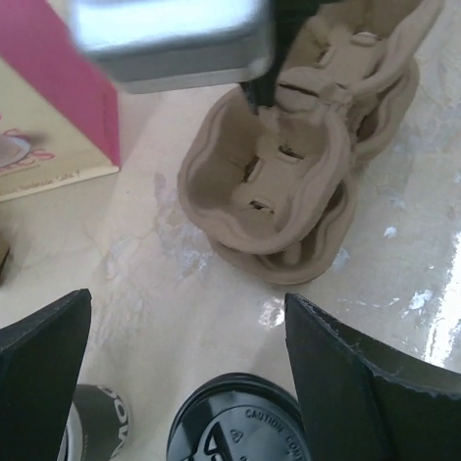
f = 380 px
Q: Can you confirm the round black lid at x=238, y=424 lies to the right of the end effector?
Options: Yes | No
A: Yes
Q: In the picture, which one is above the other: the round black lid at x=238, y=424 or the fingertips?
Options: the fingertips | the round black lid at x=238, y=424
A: the fingertips
